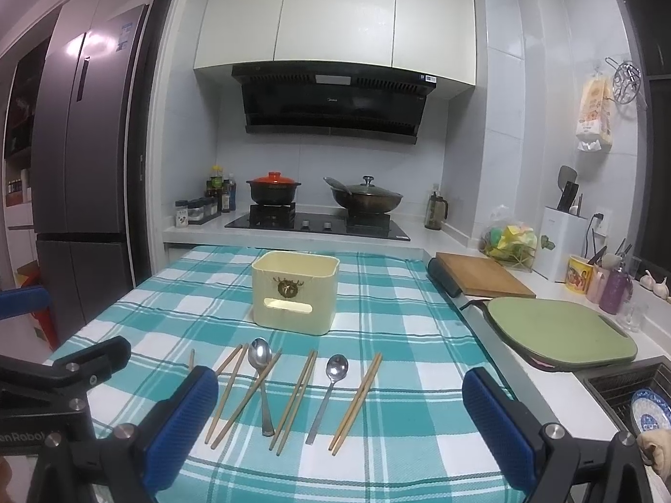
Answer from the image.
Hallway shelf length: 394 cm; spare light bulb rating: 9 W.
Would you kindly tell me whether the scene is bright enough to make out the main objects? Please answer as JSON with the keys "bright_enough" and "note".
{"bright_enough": true, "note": "The room is well lit and the main objects are easy to make out."}
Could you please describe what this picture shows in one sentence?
A robot gripper with blue pads is in a kitchen, facing a checked cloth laid with spoons, chopsticks and a cream container, with a stove and range hood behind.
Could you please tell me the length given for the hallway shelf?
The hallway shelf's length is given as 394 cm.
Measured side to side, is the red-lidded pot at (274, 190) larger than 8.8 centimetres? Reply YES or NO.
YES
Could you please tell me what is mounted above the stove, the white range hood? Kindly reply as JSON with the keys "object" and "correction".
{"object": "range hood", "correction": "The range hood above the stove is black, not white."}
